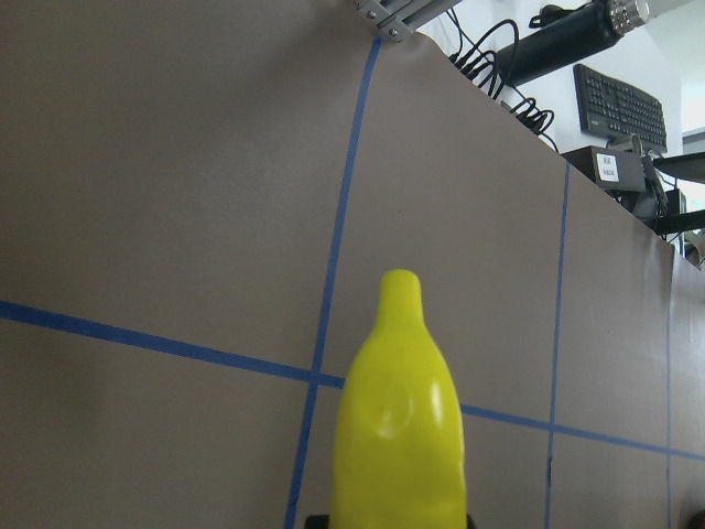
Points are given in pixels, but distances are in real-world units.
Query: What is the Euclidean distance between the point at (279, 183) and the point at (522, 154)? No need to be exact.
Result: Around 16 in, point to point.
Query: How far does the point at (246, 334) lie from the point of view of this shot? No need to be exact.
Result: Depth: 16 in.
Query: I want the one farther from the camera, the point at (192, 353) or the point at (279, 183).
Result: That's the point at (279, 183).
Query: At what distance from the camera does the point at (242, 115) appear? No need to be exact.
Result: That's 17 in.
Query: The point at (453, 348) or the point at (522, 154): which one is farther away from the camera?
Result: The point at (522, 154) is the farther one.
